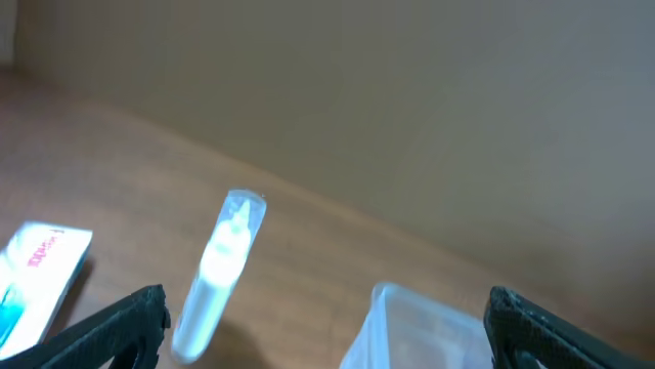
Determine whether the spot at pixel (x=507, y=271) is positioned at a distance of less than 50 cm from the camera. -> No
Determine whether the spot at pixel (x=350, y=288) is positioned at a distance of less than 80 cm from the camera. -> Yes
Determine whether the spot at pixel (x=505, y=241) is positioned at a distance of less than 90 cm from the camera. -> Yes
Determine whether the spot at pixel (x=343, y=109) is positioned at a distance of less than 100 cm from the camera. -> Yes
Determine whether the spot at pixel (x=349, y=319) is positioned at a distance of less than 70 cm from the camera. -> Yes
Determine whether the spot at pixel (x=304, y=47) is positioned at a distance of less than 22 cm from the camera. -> No
